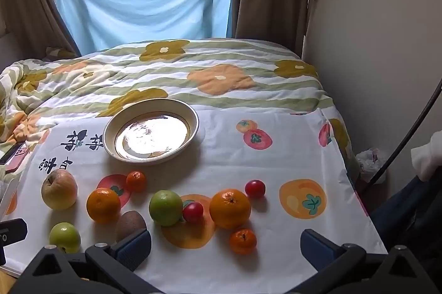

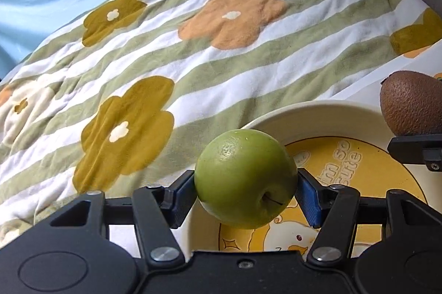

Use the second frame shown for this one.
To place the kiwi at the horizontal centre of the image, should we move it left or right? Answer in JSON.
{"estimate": "left"}
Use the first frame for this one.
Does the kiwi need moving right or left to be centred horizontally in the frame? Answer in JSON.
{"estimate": "right"}
